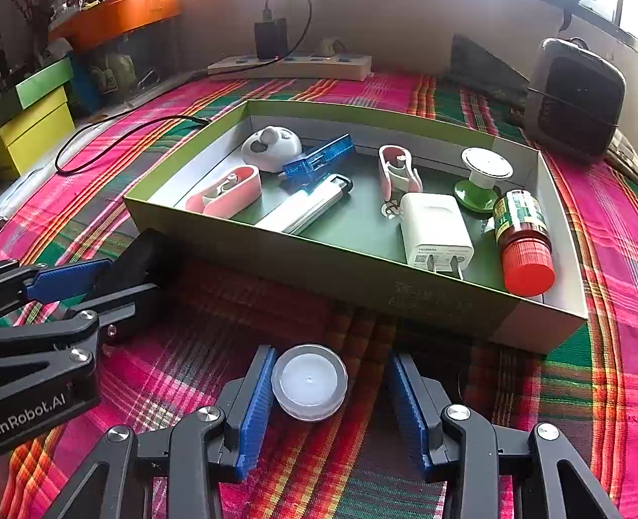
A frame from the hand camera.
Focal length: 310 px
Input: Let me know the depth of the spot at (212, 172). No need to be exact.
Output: Approx. 0.22 metres.
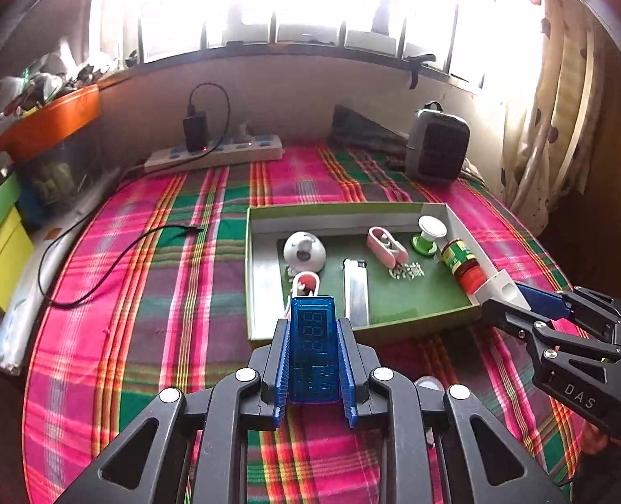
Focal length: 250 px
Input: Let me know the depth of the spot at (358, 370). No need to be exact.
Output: Approx. 0.08 metres.
